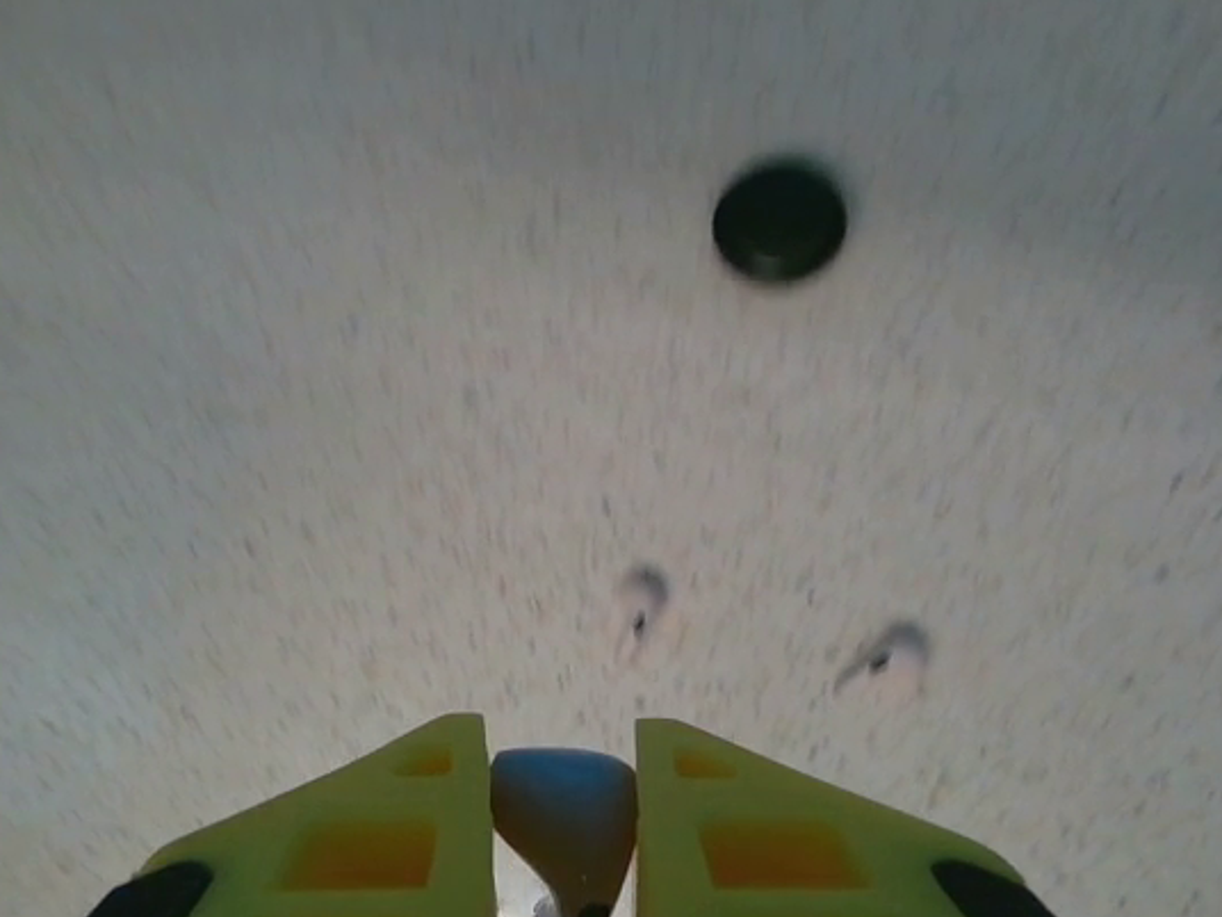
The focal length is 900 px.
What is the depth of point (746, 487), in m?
0.33
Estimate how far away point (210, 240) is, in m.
0.41
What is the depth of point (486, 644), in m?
0.35
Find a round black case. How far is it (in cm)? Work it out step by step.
Position in the image: (778, 220)
Opposite edges: (719, 252), (839, 191)
Size in pixels = sqrt((839 - 719)^2 + (252 - 191)^2) = 135 px
Real size ≈ 4.8 cm
Distance from the camera = focal length * real size / size in pixels = 900 * 4.8 / 135 = 32.0 cm
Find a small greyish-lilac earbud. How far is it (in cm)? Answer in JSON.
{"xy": [566, 810], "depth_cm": 8.8}
